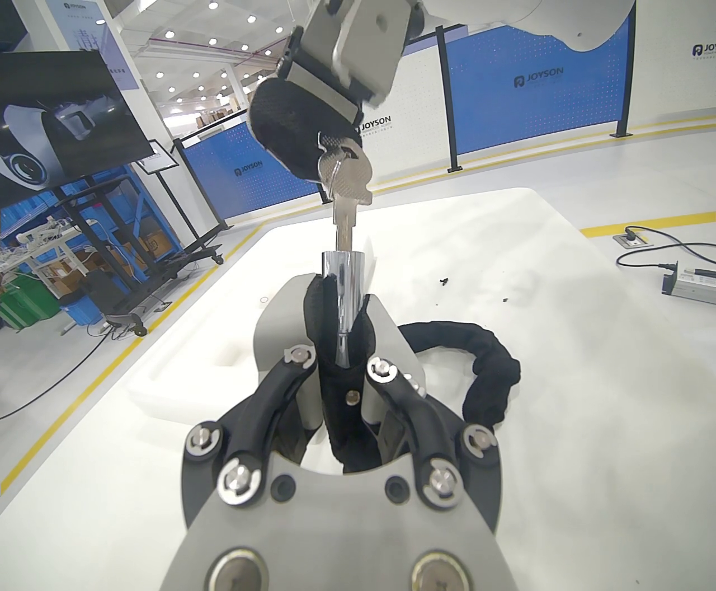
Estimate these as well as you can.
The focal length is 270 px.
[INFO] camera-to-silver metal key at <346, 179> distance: 11.9 cm
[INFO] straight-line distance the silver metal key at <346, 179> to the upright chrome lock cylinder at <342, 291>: 5.1 cm
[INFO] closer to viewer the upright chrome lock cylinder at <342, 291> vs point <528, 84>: the upright chrome lock cylinder at <342, 291>
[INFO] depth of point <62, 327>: 254.5 cm
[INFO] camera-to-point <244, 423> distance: 7.0 cm
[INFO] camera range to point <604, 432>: 16.0 cm
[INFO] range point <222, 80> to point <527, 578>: 624.2 cm
